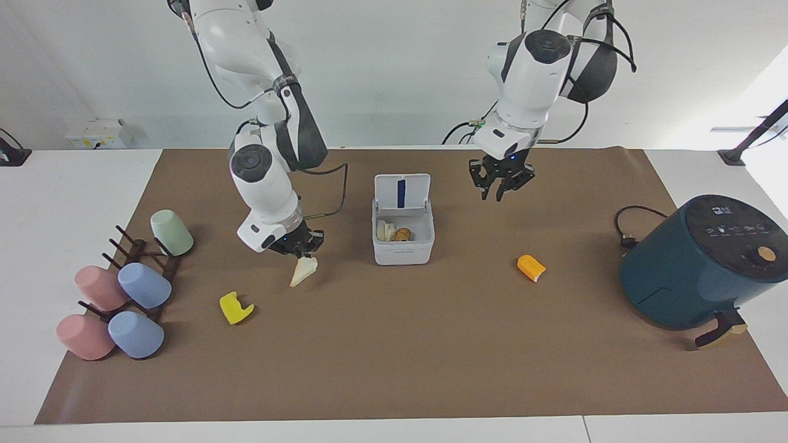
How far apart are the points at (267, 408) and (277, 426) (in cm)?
4.3
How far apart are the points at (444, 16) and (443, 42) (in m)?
0.109
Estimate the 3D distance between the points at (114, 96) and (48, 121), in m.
0.396
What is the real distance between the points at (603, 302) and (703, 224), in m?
0.282
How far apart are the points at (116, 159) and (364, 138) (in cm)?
114.1
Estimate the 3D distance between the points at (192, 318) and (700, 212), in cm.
115.0
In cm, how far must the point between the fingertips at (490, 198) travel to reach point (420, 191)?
18.3
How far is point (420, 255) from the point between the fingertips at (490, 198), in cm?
22.7
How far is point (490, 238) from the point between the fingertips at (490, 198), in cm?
23.5
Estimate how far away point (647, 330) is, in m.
0.903
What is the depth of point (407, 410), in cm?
79.0
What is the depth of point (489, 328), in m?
0.899
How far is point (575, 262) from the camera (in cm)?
100.2
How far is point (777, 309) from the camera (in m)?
0.955
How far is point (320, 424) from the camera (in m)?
0.774
